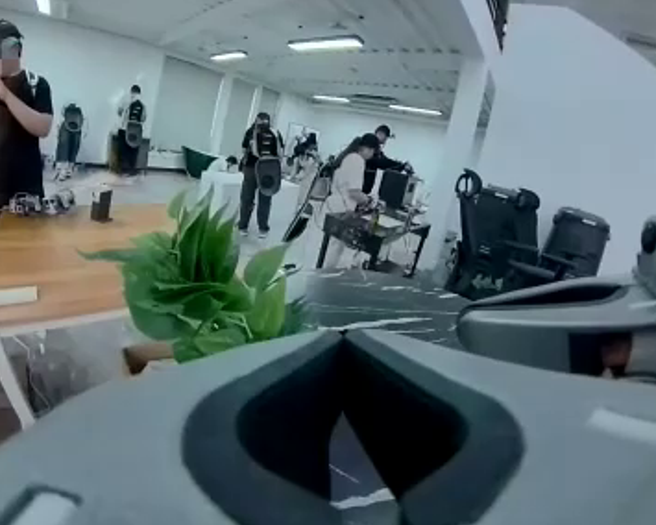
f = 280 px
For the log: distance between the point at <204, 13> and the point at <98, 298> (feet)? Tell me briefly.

Roughly 13.4 feet in a straight line.

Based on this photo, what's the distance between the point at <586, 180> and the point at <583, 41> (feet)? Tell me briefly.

Around 6.2 feet.

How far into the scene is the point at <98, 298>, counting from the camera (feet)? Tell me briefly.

Roughly 2.6 feet.

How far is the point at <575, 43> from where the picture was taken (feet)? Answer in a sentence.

That's 6.9 feet.

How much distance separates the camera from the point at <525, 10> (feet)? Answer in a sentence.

The point at <525, 10> sits about 7.7 feet away.

